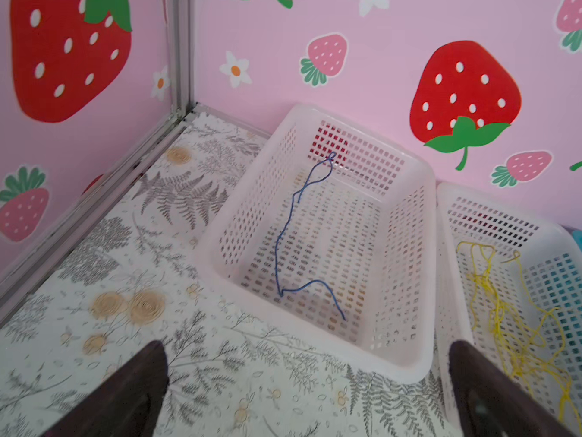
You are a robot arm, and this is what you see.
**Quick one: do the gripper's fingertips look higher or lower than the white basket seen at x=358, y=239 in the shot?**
lower

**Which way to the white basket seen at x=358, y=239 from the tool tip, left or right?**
right

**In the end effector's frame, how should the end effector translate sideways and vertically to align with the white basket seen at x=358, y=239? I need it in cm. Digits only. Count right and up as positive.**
[8.5, -19.9]

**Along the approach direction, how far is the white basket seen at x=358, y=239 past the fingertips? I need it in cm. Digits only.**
33.7

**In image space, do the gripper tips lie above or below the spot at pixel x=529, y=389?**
above

